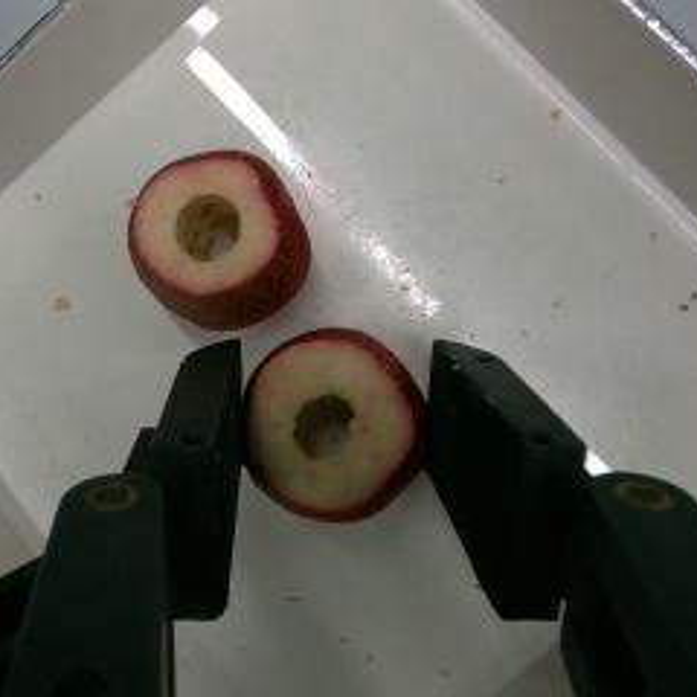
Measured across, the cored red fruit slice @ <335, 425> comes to 1 inch.
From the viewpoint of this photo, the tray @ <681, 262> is 4 inches away.
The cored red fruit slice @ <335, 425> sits 3 inches from the camera.
